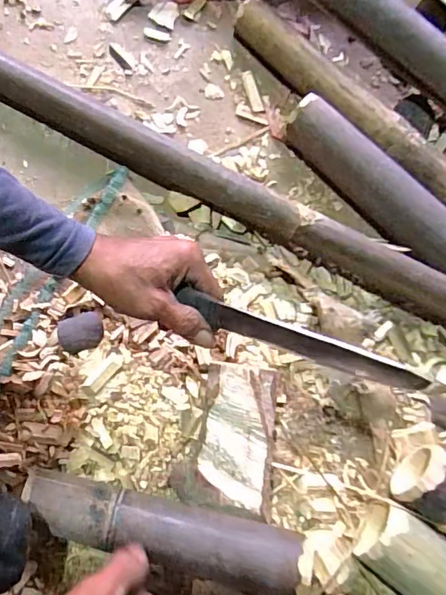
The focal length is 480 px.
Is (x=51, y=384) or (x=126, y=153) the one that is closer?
(x=51, y=384)

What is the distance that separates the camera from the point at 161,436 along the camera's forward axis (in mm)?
518

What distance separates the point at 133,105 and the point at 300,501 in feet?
1.617

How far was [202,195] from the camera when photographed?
1.854 ft

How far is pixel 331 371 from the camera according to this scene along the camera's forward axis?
554 millimetres

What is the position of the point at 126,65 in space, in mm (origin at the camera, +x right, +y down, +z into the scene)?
(-130, -295, 594)

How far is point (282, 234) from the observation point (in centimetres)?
56.9

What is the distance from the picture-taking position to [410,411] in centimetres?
57.9

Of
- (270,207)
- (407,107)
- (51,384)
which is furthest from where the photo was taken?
(407,107)

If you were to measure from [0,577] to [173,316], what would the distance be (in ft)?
0.884

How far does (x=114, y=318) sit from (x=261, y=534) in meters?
0.254

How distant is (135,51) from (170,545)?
1.852 ft

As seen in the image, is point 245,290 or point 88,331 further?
point 245,290

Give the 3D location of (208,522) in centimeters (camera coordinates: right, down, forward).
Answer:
(-2.1, 20.1, 44.3)

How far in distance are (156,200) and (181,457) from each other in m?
0.294

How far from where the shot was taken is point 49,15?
0.583 metres

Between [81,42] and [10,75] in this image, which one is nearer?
[10,75]

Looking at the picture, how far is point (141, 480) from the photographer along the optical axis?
0.500 m

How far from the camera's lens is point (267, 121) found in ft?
2.034

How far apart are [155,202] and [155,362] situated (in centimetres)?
19.1

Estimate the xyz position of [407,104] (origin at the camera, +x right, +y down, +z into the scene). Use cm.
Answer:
(20.7, -23.6, 65.5)

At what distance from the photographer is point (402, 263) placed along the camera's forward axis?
0.569 metres

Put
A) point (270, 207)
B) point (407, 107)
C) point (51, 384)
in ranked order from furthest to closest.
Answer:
point (407, 107), point (270, 207), point (51, 384)
